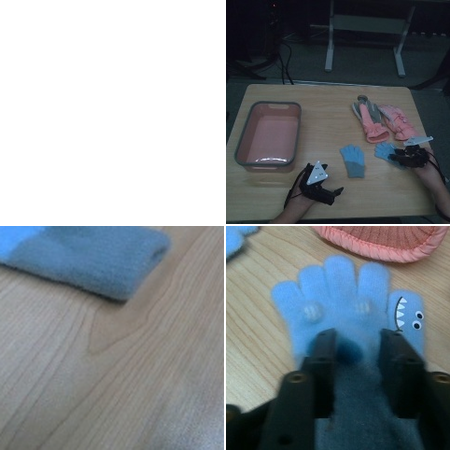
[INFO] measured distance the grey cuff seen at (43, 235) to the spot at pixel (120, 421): 4 in.
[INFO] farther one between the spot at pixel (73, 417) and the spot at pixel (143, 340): The spot at pixel (143, 340).
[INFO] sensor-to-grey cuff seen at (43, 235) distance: 7 in.
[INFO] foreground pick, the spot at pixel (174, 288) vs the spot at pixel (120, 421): The spot at pixel (120, 421).
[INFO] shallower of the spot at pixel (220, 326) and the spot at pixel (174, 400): The spot at pixel (174, 400).
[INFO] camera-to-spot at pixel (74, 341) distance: 6 in.
